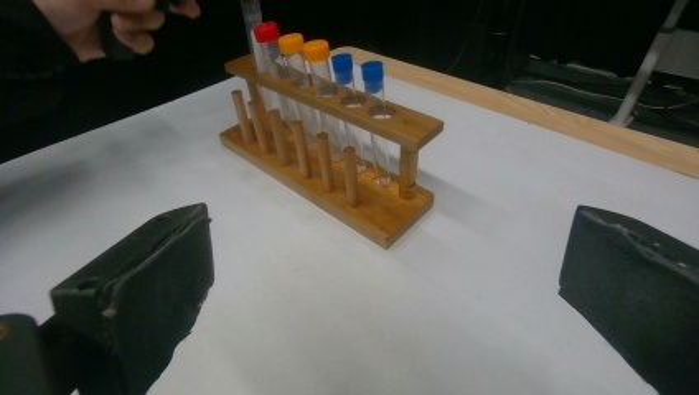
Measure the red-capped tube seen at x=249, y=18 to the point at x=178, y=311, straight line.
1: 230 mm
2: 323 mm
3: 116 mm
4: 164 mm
2
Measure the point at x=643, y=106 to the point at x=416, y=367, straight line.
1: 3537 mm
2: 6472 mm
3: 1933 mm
3
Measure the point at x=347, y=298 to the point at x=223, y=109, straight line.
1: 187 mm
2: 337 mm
2
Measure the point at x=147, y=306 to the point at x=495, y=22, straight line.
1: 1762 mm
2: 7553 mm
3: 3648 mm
1
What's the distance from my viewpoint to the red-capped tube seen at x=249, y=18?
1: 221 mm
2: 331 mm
2
